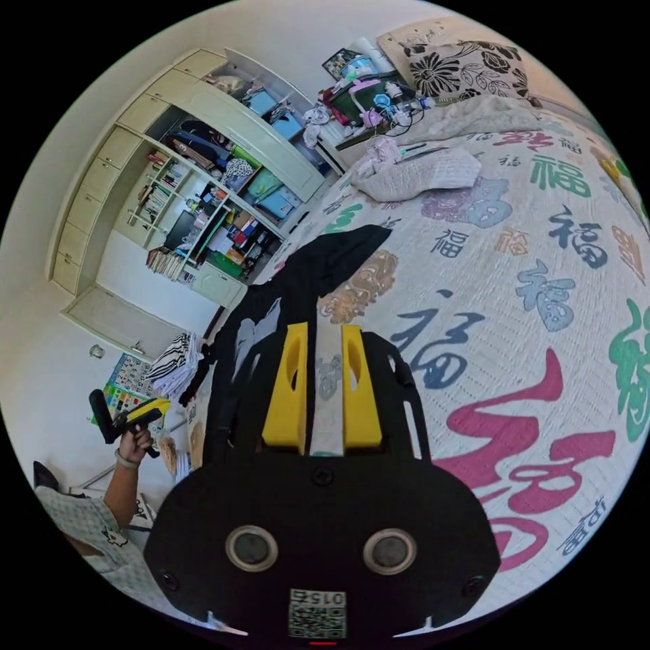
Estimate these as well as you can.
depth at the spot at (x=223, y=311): 8.6 feet.
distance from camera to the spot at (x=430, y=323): 0.7 feet.
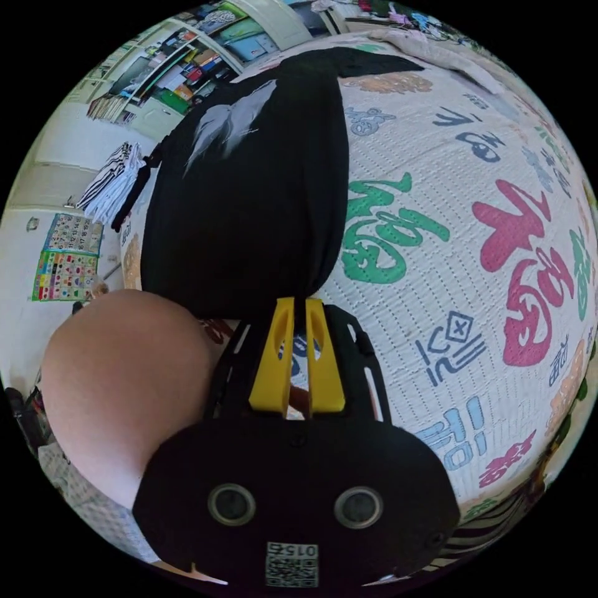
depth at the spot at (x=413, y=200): 0.4 feet.
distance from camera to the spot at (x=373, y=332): 0.4 feet.
